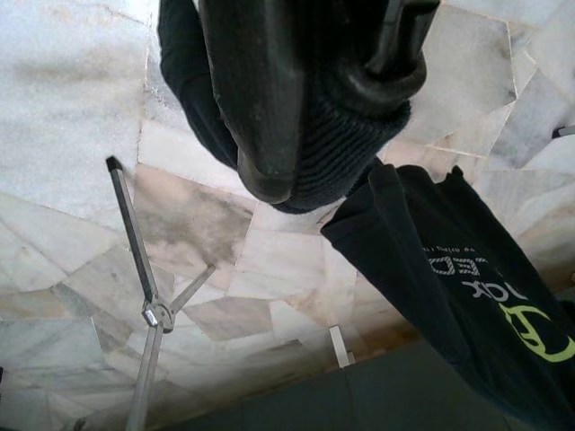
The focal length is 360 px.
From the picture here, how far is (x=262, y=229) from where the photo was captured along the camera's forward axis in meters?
1.048

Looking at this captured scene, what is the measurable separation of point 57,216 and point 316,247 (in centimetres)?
71.7

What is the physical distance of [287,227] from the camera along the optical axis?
3.472 feet

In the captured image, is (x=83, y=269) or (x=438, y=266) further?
(x=83, y=269)

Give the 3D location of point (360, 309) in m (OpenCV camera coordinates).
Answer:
(0.285, 0.337, 1.386)

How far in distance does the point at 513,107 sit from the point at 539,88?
0.227 ft

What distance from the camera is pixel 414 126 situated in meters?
0.906

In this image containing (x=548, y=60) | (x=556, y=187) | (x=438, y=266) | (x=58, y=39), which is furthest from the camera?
(x=556, y=187)

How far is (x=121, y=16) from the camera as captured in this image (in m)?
0.673

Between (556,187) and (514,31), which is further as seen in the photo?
(556,187)

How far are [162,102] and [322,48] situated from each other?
2.614 feet

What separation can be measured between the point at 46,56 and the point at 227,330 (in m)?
0.993

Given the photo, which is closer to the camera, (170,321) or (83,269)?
(170,321)

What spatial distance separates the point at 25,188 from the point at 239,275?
611mm

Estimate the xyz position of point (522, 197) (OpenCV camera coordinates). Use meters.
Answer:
(0.750, -0.078, 1.139)

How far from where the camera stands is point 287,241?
1092 mm

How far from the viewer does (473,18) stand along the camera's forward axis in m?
0.766

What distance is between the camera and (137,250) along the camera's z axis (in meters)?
0.759

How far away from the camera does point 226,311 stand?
1260 millimetres

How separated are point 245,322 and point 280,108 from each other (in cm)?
131.6

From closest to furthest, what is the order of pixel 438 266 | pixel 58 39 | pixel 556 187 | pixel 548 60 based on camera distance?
pixel 438 266 < pixel 58 39 < pixel 548 60 < pixel 556 187

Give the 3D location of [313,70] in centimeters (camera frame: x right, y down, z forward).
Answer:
(0.5, -2.9, 6.9)

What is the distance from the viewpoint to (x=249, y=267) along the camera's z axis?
1138 mm
